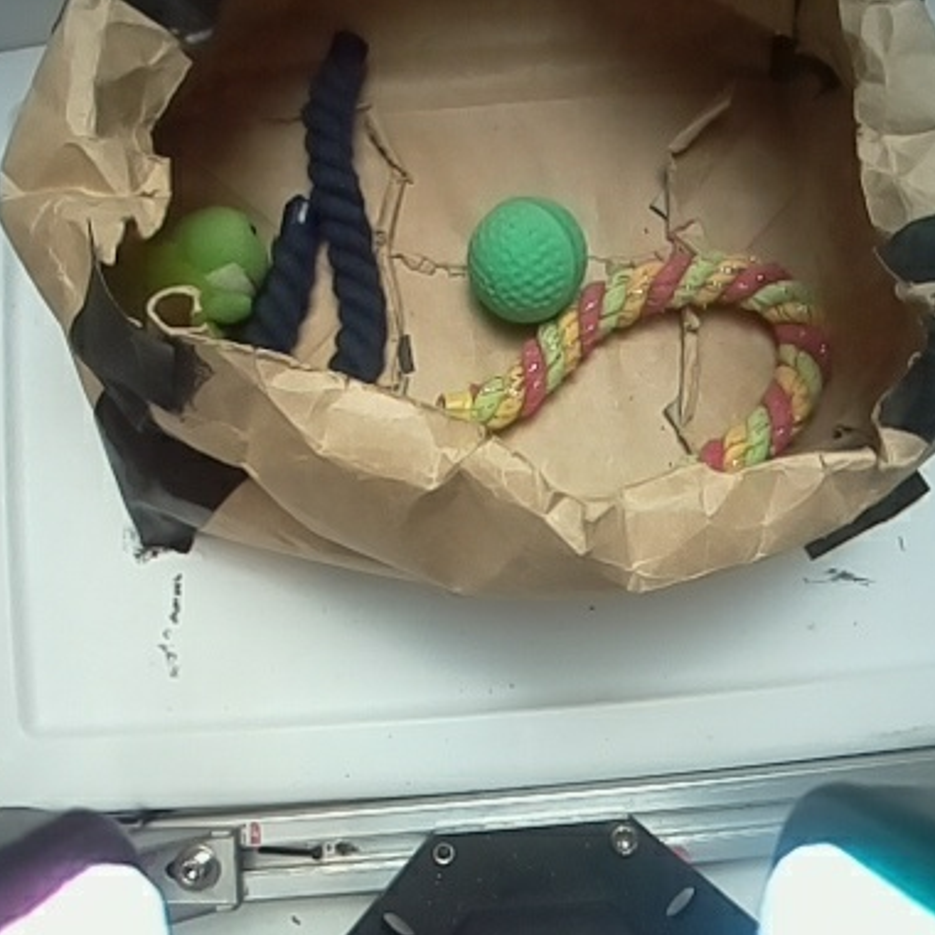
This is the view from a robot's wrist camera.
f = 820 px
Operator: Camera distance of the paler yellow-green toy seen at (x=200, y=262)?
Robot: About 26.5 centimeters
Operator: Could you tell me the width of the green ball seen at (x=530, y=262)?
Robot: About 4.2 centimeters
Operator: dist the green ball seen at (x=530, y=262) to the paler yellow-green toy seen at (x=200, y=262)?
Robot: About 11.0 centimeters
